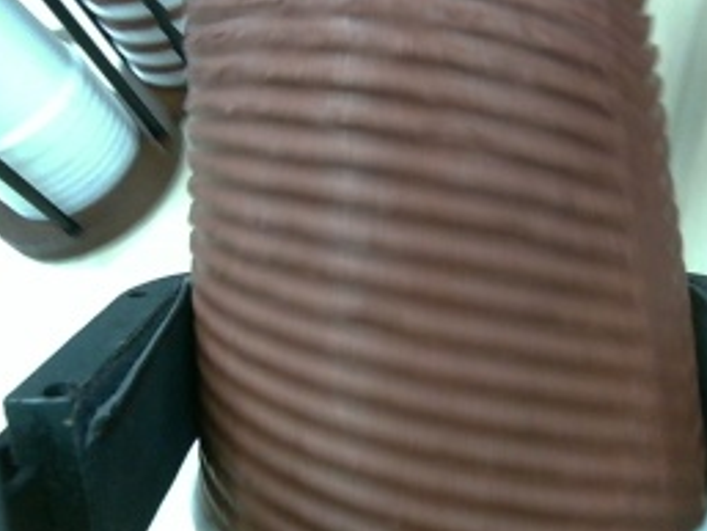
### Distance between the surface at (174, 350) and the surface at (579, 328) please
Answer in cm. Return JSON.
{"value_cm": 5.2}

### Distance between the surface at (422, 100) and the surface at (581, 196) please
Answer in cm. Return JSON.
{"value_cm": 2.2}

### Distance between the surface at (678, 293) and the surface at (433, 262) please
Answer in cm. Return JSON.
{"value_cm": 3.8}

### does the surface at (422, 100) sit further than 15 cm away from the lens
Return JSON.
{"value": false}

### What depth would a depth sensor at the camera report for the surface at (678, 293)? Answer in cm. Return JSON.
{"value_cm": 7.8}

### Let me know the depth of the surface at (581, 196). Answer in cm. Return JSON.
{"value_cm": 6.9}

